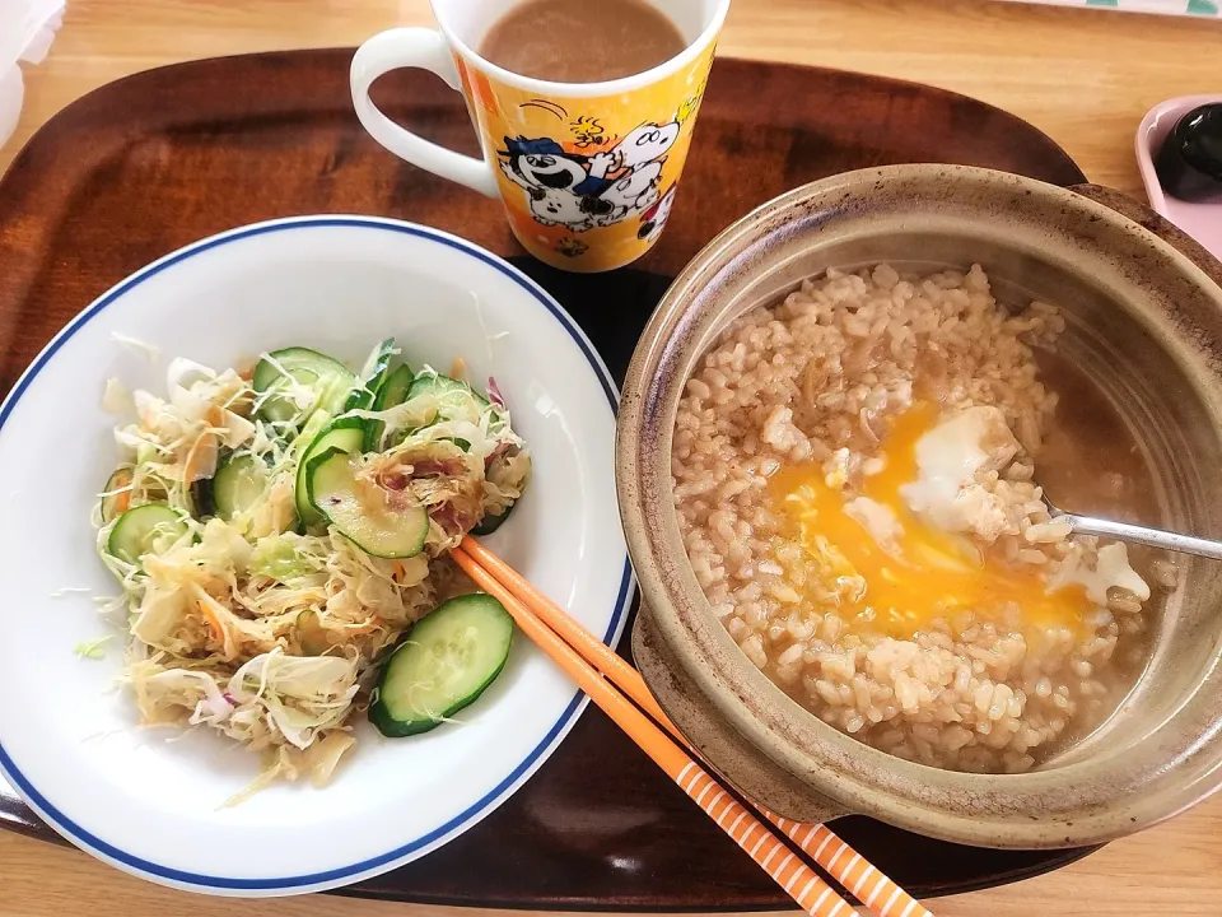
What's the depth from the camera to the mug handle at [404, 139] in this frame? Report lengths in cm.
~39.8 centimetres

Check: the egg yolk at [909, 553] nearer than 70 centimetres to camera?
yes

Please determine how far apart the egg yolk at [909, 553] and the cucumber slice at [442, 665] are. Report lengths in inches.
~5.7 inches

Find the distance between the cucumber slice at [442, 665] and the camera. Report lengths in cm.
~36.4 centimetres

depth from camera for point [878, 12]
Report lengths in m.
~0.489 metres

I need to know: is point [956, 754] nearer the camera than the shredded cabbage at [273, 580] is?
yes

